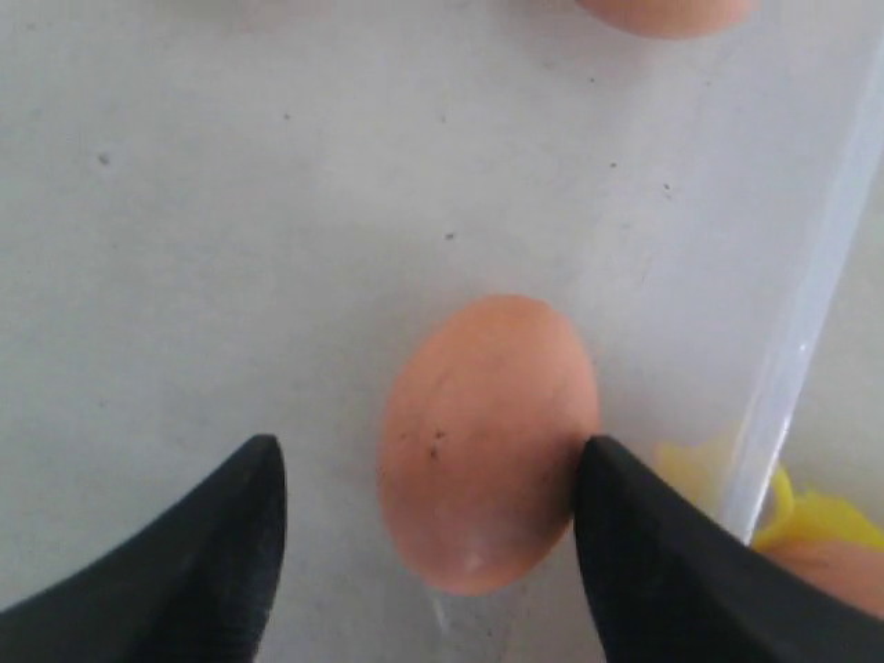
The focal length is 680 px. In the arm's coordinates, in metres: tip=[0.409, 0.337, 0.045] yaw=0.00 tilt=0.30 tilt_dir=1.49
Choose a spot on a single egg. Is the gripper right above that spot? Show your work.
Single egg: pixel (485, 442)
Where the gripper would land: (436, 485)
Error right in the image: about 0.008 m
Error up in the image: about 0.008 m
Image right, in the arm's axes = (cos(yaw), sin(yaw)) = (cos(0.00), sin(0.00)) = (1.000, 0.000)
Image up, in the arm's axes = (-sin(yaw), cos(yaw)) = (0.000, 1.000)
Move = error right * image right + error up * image up = 0.008 * (1.000, 0.000) + 0.008 * (0.000, 1.000) = (0.008, 0.008) m
Target = tip + move = (0.409, 0.337) + (0.008, 0.008) = (0.417, 0.345) m
Distance to move = sqrt(0.008^2 + 0.008^2) = 0.011 m
Lined up (within 0.02 m)? 0.011 < 0.02, so yes
